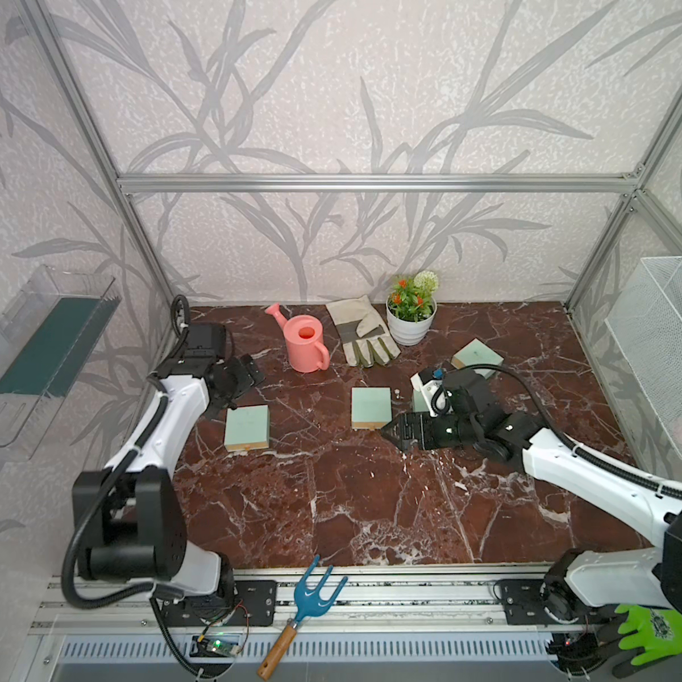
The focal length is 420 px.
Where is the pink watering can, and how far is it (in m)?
(307, 352), 1.026 m
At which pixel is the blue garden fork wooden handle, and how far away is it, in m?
(307, 603), 0.756 m
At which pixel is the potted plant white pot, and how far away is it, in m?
(411, 305), 1.023 m
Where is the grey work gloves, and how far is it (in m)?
(366, 339), 1.139 m
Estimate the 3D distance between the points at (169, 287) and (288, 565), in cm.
81.6
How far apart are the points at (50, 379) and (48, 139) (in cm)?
47.7
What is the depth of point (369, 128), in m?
0.89
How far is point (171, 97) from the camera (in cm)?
83.6
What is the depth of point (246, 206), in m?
1.03
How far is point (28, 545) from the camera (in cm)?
73.5
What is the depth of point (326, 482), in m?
0.90
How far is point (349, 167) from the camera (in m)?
0.96
